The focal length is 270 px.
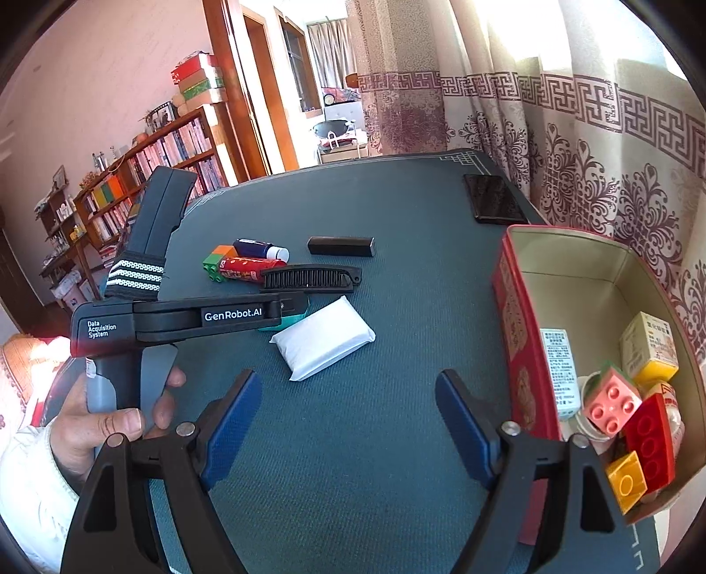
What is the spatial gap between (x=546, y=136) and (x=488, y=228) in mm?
163

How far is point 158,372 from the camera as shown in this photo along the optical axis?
0.442 feet

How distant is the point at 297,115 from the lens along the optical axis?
2349mm

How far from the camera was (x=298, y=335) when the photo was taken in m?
0.221

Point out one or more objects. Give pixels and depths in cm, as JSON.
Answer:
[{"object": "black phone", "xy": [493, 198], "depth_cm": 34.3}, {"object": "red tin", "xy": [514, 309], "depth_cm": 17.2}]

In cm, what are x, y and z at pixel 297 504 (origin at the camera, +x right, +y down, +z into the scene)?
(-3.3, 13.1, 13.8)

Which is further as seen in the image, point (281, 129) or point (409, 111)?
point (281, 129)

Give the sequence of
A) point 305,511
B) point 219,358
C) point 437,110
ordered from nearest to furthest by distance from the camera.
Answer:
point 305,511 < point 219,358 < point 437,110

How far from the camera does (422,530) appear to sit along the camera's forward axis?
11.4 cm

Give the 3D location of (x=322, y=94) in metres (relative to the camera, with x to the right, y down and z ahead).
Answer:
(-0.420, -3.469, 3.563)

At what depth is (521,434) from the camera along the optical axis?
0.211 ft

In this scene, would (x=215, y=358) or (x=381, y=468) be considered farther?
(x=215, y=358)

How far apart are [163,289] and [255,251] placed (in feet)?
0.613

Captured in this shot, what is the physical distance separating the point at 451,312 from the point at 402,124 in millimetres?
518

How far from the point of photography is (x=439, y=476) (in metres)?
0.137

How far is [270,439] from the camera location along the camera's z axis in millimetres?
176

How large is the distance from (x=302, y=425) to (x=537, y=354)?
0.534 ft

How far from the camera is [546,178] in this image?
0.272 meters
